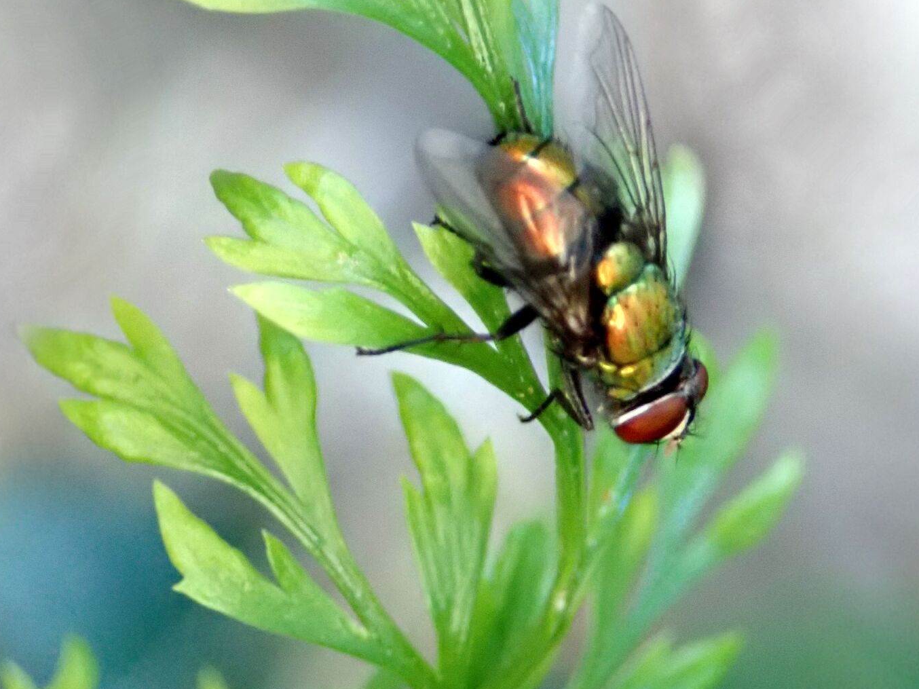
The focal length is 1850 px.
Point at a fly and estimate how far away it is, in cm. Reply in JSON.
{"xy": [581, 245], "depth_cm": 4.8}
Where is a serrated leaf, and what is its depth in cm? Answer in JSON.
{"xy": [446, 516], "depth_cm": 4.4}
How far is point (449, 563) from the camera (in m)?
0.044
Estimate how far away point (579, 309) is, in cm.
4.8
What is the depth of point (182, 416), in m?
0.042
